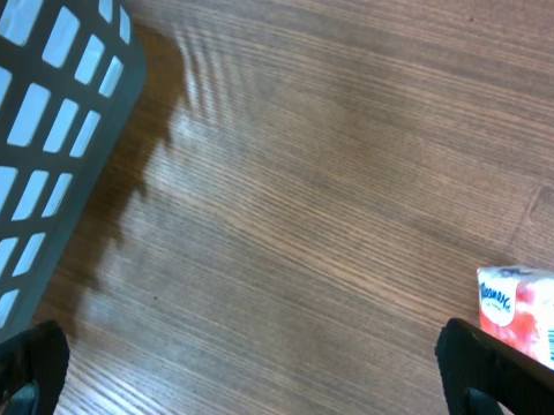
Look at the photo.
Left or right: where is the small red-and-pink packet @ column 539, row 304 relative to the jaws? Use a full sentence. For alignment with the small red-and-pink packet @ column 539, row 304, the direction of travel is right.
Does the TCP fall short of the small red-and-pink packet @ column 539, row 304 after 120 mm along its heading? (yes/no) No
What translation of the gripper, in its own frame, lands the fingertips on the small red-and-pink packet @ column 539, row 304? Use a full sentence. In the tool frame, the offset from the fingertips to the small red-and-pink packet @ column 539, row 304 is 126 mm to the right, 37 mm down and 57 mm forward.
